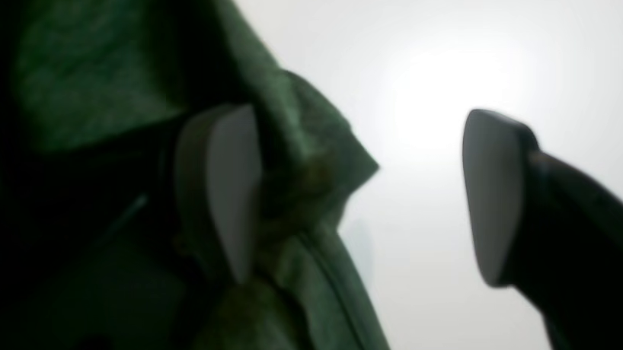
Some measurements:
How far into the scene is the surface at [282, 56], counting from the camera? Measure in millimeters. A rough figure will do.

135 millimeters

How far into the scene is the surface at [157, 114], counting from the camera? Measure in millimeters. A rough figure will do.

114 millimeters

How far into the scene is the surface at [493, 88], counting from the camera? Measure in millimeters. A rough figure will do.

177 millimeters

